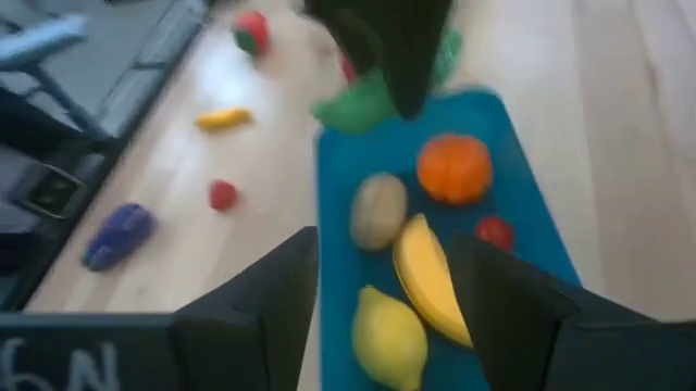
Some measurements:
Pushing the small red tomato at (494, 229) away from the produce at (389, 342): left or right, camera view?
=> right
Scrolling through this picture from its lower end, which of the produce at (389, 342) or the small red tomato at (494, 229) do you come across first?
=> the produce
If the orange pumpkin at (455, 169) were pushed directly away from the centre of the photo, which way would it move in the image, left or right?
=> right
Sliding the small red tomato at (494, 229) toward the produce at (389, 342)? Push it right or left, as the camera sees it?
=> left
